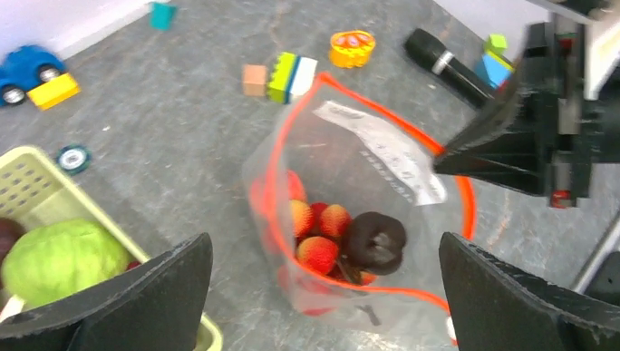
At what distance from the camera does the surface at (32, 58) appear (cm)? Round it. Say it as you would aloud.

Fifty-two centimetres

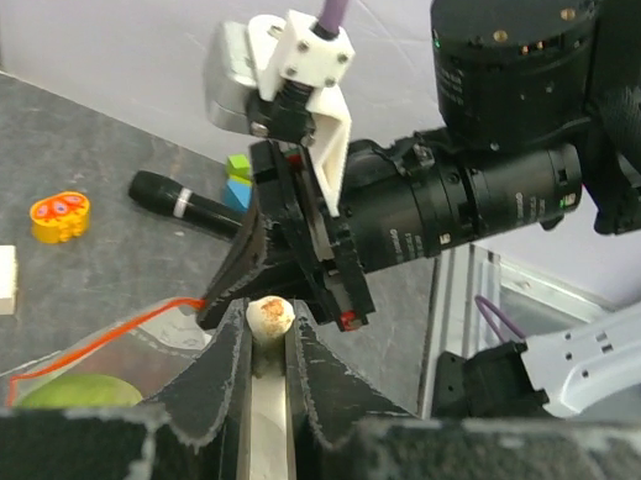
At what distance from the camera does the surface at (448, 190) appear (cm)? Round it. Say it as you would aloud.

Twenty-four centimetres

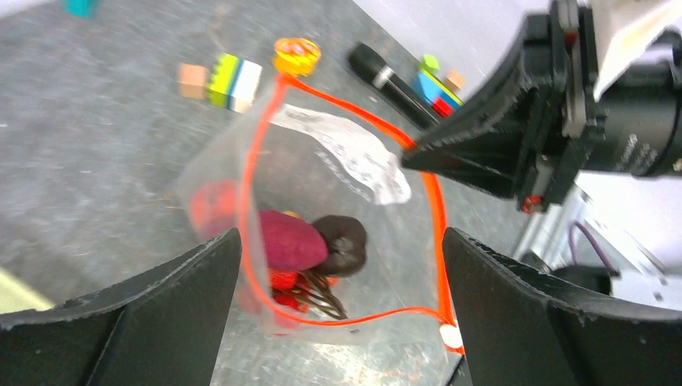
At what distance from the camera does the surface at (34, 152) appear (cm)? Round it. Say it as you would aloud.

Thirty-seven centimetres

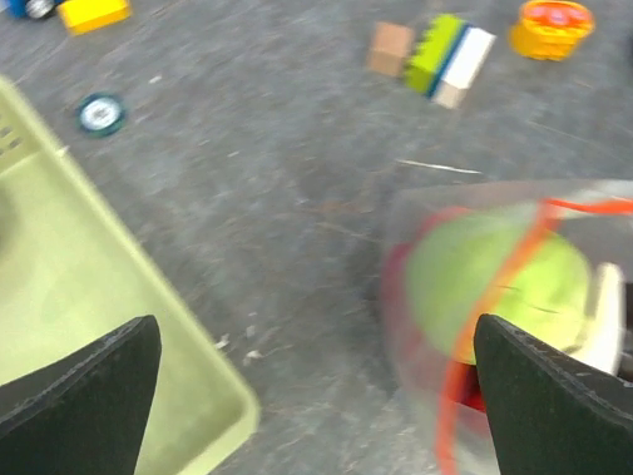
At what distance from the camera does the surface at (110, 63) appear (cm)? Round it. Say it as you would aloud.

Forty-seven centimetres

